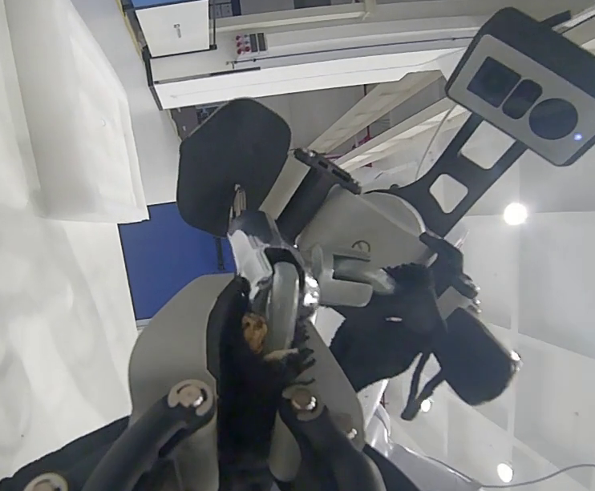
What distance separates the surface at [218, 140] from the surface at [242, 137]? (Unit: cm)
1.0 cm.
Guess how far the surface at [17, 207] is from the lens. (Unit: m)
0.270 m.
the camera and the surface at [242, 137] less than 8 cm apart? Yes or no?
No.
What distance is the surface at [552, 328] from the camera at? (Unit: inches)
183.4 in.
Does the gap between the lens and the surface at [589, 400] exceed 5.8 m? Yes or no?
No.
